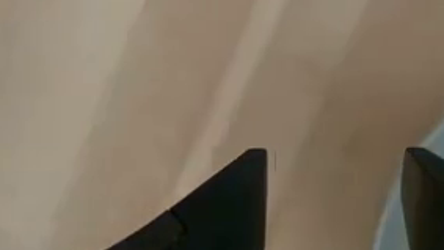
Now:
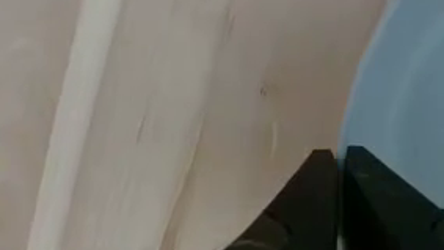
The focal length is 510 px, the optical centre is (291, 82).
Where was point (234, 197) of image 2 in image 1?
[305, 220]
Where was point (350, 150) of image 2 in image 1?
on the gripper
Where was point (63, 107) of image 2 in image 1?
[200, 133]
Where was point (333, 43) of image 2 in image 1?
[396, 127]
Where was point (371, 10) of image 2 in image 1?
[427, 109]
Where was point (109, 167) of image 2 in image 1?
hidden
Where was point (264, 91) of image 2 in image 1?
[341, 151]
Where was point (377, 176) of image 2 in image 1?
on the gripper
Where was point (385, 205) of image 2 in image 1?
on the gripper
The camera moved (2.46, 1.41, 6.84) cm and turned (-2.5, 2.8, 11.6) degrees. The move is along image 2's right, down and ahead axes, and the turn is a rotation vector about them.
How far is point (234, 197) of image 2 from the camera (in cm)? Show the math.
In image 1: (305, 220)
Lens distortion: small
Without the rotation = (305, 220) rotated by (2.5, -2.8, -11.6) degrees = (305, 193)
Disparity in x = 305 - 234 = 71 px
Pixels from centre = 305 - 291 = 14 px
Depth = (focal length * move right - pixels from centre * move ahead) / disparity = (510 * 2.46 - 14 * 6.84) / 71 = (1254.6 - 95.76) / 71 = 1158.84 / 71 = 16.3 cm
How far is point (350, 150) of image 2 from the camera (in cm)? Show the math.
In image 1: it moves with the camera, so can't triangulate
Depth by eye ~ 10.3 cm
